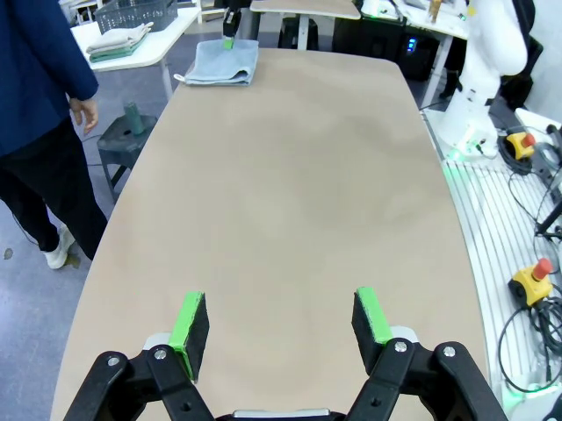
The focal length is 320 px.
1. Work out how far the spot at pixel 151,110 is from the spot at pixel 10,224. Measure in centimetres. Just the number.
130.3
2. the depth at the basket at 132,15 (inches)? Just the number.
36.6
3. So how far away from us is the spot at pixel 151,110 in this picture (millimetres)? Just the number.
2149
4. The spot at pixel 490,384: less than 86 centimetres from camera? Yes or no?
Yes.
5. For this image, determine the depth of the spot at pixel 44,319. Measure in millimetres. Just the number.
1197
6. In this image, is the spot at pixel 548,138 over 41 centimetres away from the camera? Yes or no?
Yes.
